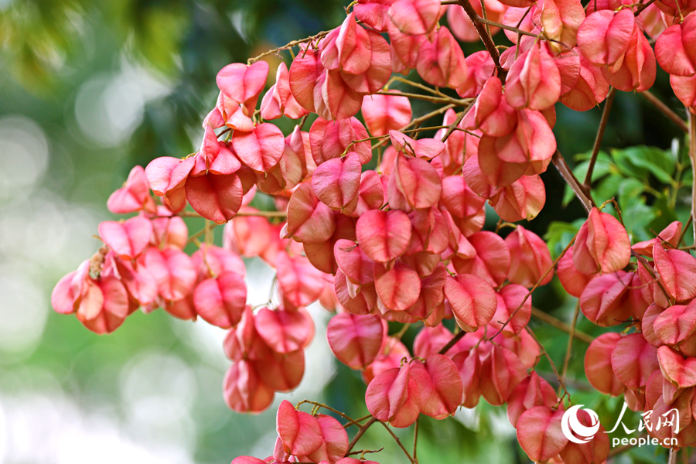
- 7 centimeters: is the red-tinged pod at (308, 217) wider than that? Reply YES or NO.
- NO
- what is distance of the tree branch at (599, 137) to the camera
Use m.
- 0.544 meters
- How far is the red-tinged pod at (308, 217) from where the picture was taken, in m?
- 0.500 meters
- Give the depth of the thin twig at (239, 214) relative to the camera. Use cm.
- 69.7 centimeters
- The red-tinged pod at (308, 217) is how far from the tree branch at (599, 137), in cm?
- 20.5 centimeters
